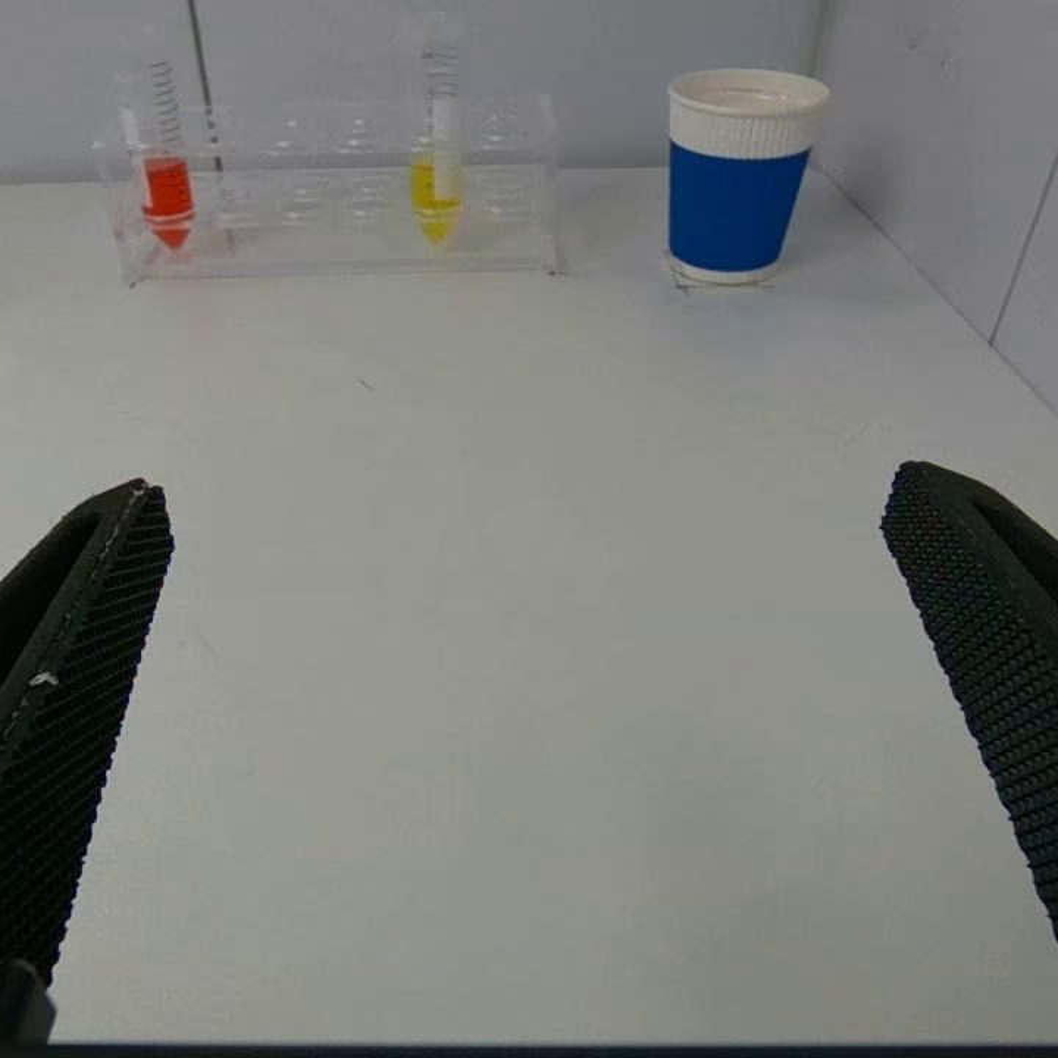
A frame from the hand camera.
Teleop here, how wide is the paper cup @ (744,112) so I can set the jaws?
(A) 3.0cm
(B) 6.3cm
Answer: B
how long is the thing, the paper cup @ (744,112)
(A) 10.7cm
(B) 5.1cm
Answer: A
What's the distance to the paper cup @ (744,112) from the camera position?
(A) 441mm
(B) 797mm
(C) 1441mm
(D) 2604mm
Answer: A
